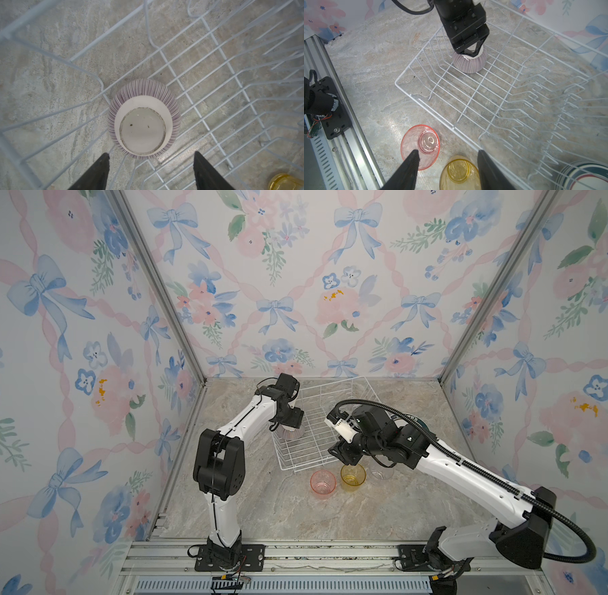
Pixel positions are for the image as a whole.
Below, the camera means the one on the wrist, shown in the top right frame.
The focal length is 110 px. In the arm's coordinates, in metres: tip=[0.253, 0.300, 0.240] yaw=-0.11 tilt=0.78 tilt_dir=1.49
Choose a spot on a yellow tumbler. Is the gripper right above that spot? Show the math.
Yellow tumbler: at (458, 174)
Where the gripper would land: (448, 139)
Gap right in the picture ≈ 0.026 m
Gap up in the picture ≈ -0.082 m
Picture right, in the arm's axes = (cos(yaw), sin(yaw)) = (cos(-0.11), sin(-0.11)) = (0.994, -0.110)
Picture up, in the arm's axes = (-sin(yaw), cos(yaw)) = (0.110, 0.994)
Move = gap right · picture right + gap up · picture up = 0.026 · (0.994, -0.110) + (-0.082) · (0.110, 0.994) = (0.017, -0.084) m
New position = tip + move = (0.253, 0.300) + (0.017, -0.084) = (0.270, 0.216) m
Distance to move = √(0.017² + (-0.084)²) = 0.086 m
Lined up (within 0.02 m)? 0.086 ≥ 0.02, so no
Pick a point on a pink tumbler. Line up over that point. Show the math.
Pink tumbler: at (420, 146)
Where the gripper would land: (448, 139)
Gap right in the picture ≈ -0.081 m
Gap up in the picture ≈ -0.017 m
Picture right, in the arm's axes = (cos(yaw), sin(yaw)) = (cos(-0.11), sin(-0.11)) = (0.994, -0.110)
Picture up, in the arm's axes = (-sin(yaw), cos(yaw)) = (0.110, 0.994)
Move = gap right · picture right + gap up · picture up = -0.081 · (0.994, -0.110) + (-0.017) · (0.110, 0.994) = (-0.082, -0.008) m
New position = tip + move = (0.253, 0.300) + (-0.082, -0.008) = (0.171, 0.292) m
Distance to move = √((-0.082)² + (-0.008)²) = 0.082 m
Lined up before the move (within 0.02 m)? 0.082 ≥ 0.02, so no
